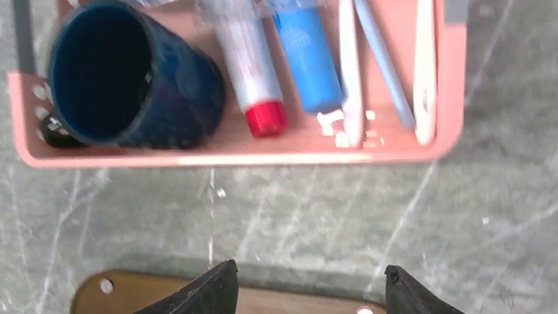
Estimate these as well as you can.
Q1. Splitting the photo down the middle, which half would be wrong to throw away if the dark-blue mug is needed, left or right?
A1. Left

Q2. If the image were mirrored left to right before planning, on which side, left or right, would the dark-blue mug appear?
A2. Right

